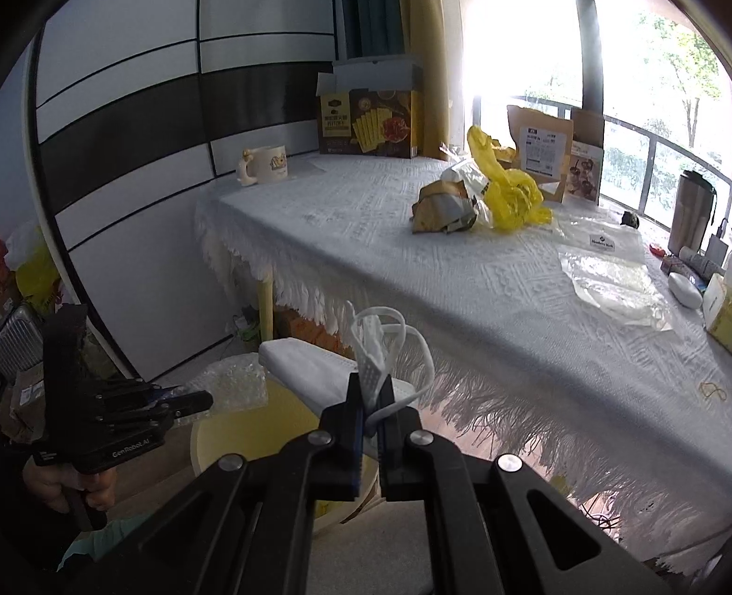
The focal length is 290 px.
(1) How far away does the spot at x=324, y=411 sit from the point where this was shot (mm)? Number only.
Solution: 96
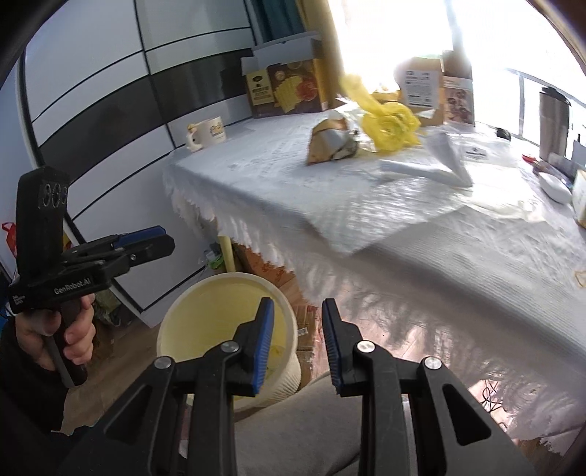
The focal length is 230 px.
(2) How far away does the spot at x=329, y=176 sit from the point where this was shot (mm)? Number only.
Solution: 270
